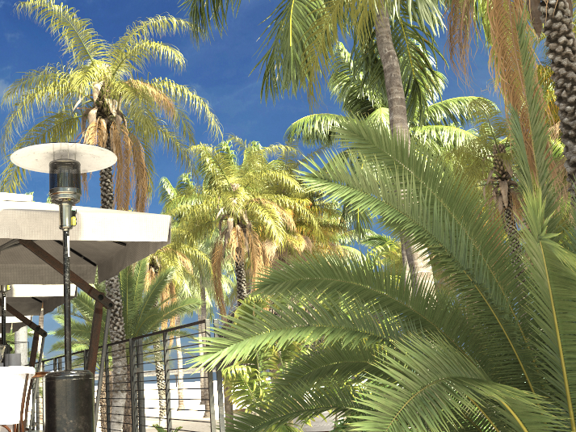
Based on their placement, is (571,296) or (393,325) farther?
(393,325)

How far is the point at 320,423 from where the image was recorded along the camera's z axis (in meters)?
23.2

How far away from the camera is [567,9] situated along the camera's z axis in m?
7.62

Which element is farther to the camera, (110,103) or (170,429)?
(110,103)

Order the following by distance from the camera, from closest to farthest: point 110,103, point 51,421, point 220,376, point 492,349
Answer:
point 51,421
point 220,376
point 492,349
point 110,103

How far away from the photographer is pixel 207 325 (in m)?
4.58

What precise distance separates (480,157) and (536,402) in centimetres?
1722

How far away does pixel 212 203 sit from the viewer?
22.5m

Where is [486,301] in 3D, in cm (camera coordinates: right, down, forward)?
(132, 57, 484)

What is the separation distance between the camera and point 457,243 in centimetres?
481

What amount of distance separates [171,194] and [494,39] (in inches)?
1598

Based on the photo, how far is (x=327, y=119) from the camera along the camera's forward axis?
29.8m

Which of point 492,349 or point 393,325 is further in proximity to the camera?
point 492,349

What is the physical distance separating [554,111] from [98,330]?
16087 millimetres

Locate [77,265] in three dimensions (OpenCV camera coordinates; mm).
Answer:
(-2229, 521, 7457)

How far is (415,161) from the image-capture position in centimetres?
557

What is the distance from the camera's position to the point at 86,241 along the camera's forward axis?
675cm

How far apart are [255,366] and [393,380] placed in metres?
8.57

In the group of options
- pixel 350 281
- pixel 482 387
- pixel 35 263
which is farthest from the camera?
pixel 35 263

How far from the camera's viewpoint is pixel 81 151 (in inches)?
187

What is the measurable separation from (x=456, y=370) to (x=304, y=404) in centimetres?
160

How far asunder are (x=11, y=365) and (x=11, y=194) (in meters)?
1.42

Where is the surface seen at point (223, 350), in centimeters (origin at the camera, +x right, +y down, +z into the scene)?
(-41, 85, 452)
